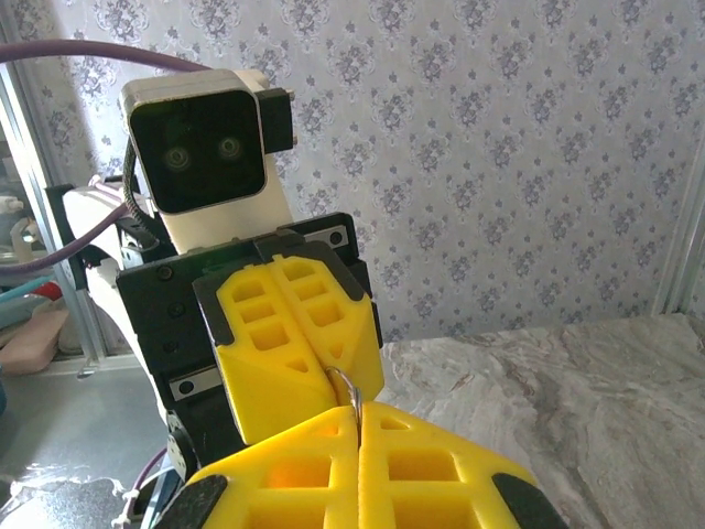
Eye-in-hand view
what's the real distance the point at (151,330) to the point at (148,441)

45.0 cm

Can you tell me which is farther away, the point at (447,120) or the point at (284,332)?

the point at (447,120)

Give me the range from the camera to the point at (148,441).

52.7 cm

From this vantage point, how far off is the point at (489,60)?

61.2 cm

Under 20 cm from the camera, the point at (151,330)? (yes/no)

yes

In this picture, how far from the camera is the point at (392,112)?

62.4 cm

how far is the point at (284,332) from the point at (489,60) in real life

61.4 cm

